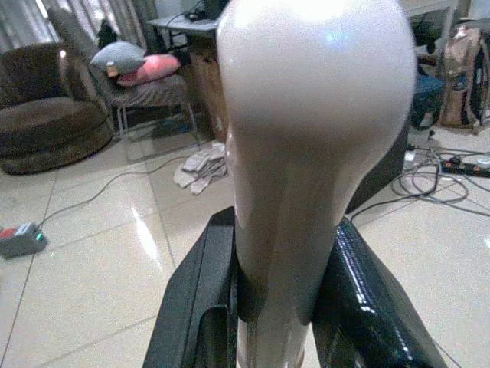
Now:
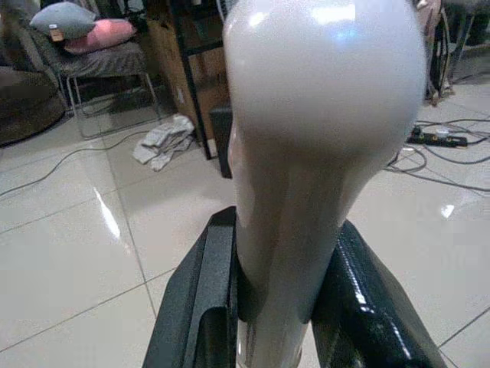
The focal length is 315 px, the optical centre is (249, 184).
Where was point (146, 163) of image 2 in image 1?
[186, 187]
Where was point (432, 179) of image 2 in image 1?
[475, 211]
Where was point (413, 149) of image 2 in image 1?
[452, 179]
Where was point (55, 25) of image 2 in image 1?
[112, 63]
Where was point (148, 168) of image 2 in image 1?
[188, 192]
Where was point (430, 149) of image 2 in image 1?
[471, 179]
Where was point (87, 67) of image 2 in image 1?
[136, 98]
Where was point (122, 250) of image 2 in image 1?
[159, 271]
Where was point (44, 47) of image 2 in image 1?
[101, 81]
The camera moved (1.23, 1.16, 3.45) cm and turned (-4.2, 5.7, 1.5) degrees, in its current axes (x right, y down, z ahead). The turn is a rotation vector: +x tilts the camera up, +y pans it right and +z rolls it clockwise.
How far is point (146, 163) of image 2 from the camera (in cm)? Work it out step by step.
In image 1: (186, 187)
Lens distortion: small
Without the rotation = (186, 187) rotated by (4.2, -5.7, -1.5) degrees = (152, 166)
Parallax in x = 152 - 146 = 6 px, too small to triangulate
Depth by eye ~ 131.3 cm
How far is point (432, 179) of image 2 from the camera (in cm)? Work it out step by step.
In image 1: (475, 211)
Lens distortion: small
Without the rotation = (475, 211) rotated by (4.2, -5.7, -1.5) degrees = (430, 182)
Parallax in y = 182 - 179 = 3 px, too small to triangulate
Depth by eye ~ 106.0 cm
